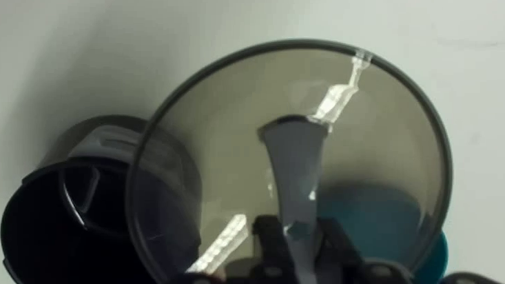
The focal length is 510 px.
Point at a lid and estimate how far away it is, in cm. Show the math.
Location: (302, 123)
Edge pixels: (133, 162), (449, 155)
Span in pixels = √((449 - 133)² + (162 - 155)²) = 316 px
True span ≈ 11.2 cm
Depth = focal length × true span / span in pixels = 510 × 11.2 / 316 = 18.1 cm
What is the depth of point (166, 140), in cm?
18.1
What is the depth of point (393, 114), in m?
0.174
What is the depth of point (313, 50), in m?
0.167
